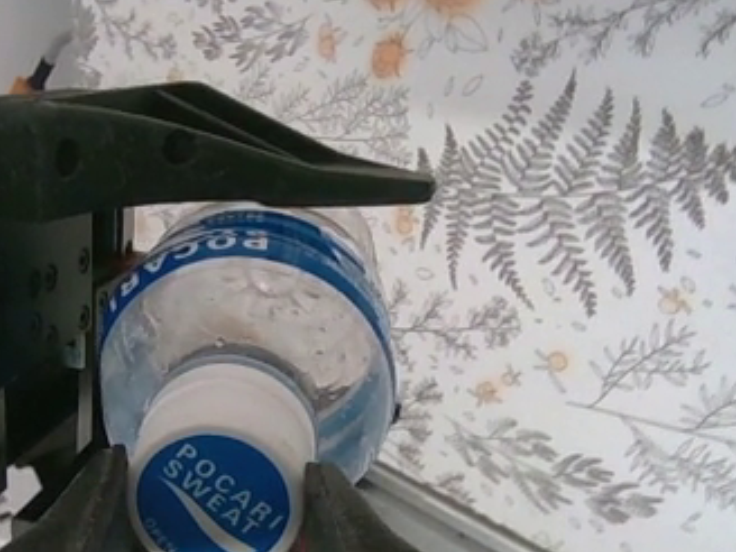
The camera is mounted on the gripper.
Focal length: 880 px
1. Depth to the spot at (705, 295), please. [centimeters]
About 36.0 centimeters
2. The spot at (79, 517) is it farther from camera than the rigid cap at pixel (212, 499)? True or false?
False
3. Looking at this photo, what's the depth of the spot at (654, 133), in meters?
About 0.370 meters
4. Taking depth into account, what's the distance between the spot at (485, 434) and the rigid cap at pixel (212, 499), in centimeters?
About 31.5 centimeters
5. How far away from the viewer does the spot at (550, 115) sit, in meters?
About 0.400 meters
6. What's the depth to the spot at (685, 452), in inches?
About 14.5 inches
